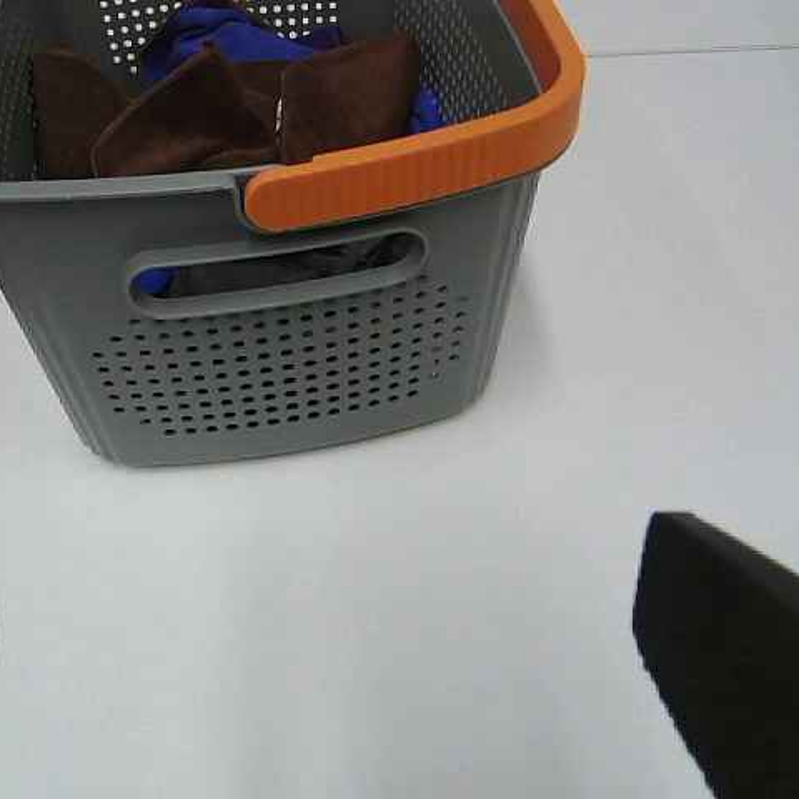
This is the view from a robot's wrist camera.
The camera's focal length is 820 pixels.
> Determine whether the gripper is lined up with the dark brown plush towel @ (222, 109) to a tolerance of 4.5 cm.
No.
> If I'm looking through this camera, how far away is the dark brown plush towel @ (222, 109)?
About 47.9 cm from the camera.
